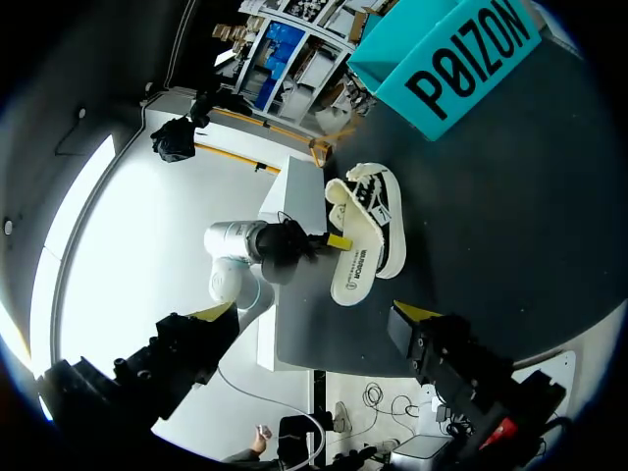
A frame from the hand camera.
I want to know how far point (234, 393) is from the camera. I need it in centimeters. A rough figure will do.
118 cm

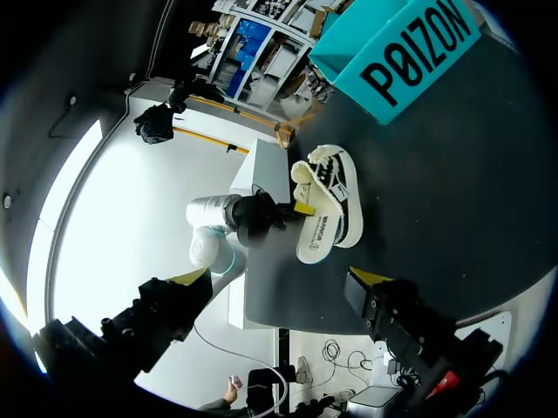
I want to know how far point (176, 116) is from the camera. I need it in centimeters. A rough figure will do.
178 cm

